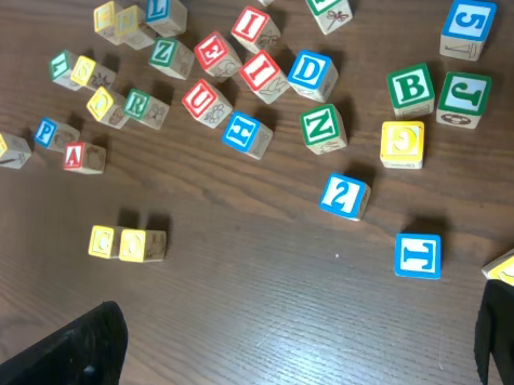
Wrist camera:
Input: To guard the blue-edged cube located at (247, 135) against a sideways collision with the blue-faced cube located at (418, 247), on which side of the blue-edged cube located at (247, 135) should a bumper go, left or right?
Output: Right
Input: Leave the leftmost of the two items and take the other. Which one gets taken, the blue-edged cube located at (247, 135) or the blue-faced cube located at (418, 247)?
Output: The blue-faced cube
